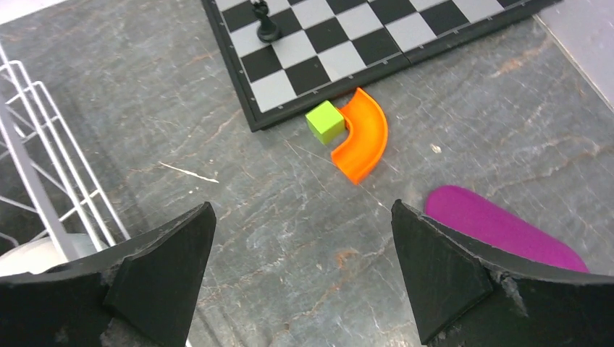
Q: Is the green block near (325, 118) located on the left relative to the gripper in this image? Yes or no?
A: no
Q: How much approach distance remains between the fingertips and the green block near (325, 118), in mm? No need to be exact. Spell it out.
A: one hundred twenty-nine millimetres
